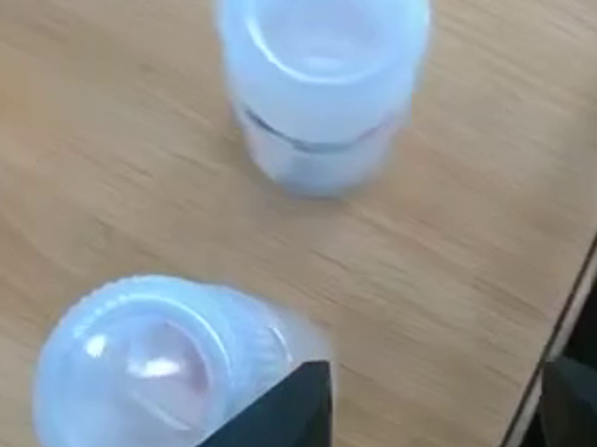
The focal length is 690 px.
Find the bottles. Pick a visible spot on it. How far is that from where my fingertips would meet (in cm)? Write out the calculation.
Where the fingertips would meet: at (450, 388), depth ≈ 10.9 cm
Bottles: at (323, 41), depth ≈ 10.9 cm
Ahead = object depth - fingertip depth = 10.9 - 10.9 = 0.0 cm
Right of the fingertips ≈ -2.0 cm
Down from the fingertips ≈ -5.5 cm
Straight-line distance = √(ahead² + right² + down²) = √(0.0² + (-2.0)² + (-5.5)²) = 5.9 cm
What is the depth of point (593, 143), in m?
0.170
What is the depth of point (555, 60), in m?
0.170
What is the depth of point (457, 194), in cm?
16.4
